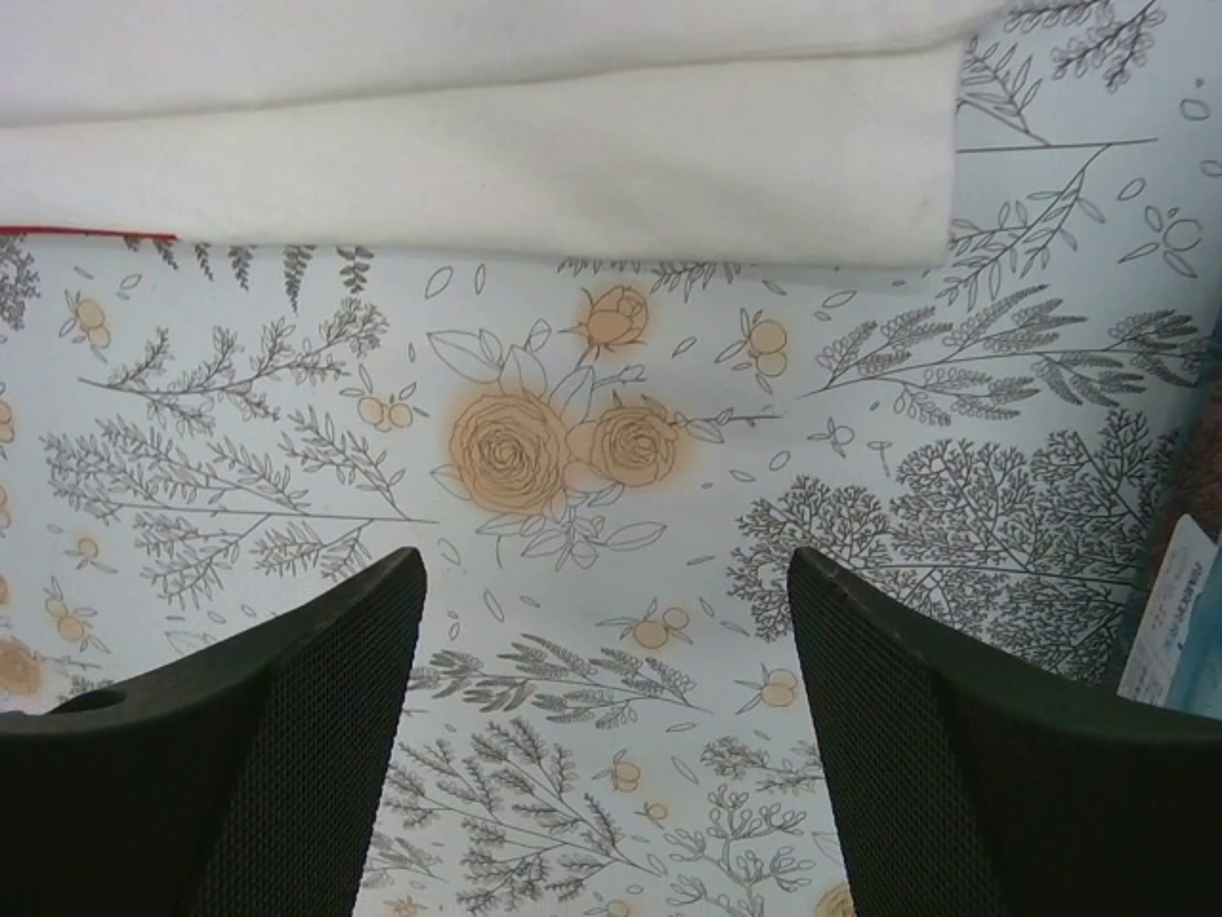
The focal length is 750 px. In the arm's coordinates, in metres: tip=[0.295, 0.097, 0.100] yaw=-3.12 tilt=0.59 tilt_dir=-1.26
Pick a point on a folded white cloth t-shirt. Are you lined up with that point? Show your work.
Folded white cloth t-shirt: at (478, 153)
Going straight down, the gripper lands at: (663, 443)
Error right in the picture ≈ -0.054 m
Error up in the picture ≈ 0.083 m
Picture right, in the arm's axes = (cos(yaw), sin(yaw)) = (cos(-3.12), sin(-3.12)) = (-1.000, -0.022)
Picture up, in the arm's axes = (-sin(yaw), cos(yaw)) = (0.022, -1.000)
Move = error right × picture right + error up × picture up = -0.054 × (-1.000, -0.022) + 0.083 × (0.022, -1.000) = (0.056, -0.082) m
New position = tip + move = (0.295, 0.097) + (0.056, -0.082) = (0.351, 0.015) m
Length of the move = √(0.056² + (-0.082)²) = 0.099 m
Lined up (within 0.02 m)? 0.099 ≥ 0.02, so no
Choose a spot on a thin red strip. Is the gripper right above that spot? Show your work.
Thin red strip: at (86, 232)
Going straight down, the gripper lands at: (663, 443)
Error right in the picture ≈ -0.185 m
Error up in the picture ≈ 0.063 m
Picture right, in the arm's axes = (cos(yaw), sin(yaw)) = (cos(-3.12), sin(-3.12)) = (-1.000, -0.022)
Picture up, in the arm's axes = (-sin(yaw), cos(yaw)) = (0.022, -1.000)
Move = error right × picture right + error up × picture up = -0.185 × (-1.000, -0.022) + 0.063 × (0.022, -1.000) = (0.186, -0.059) m
New position = tip + move = (0.295, 0.097) + (0.186, -0.059) = (0.481, 0.038) m
Length of the move = √(0.186² + (-0.059)²) = 0.195 m
Lined up (within 0.02 m)? 0.195 ≥ 0.02, so no
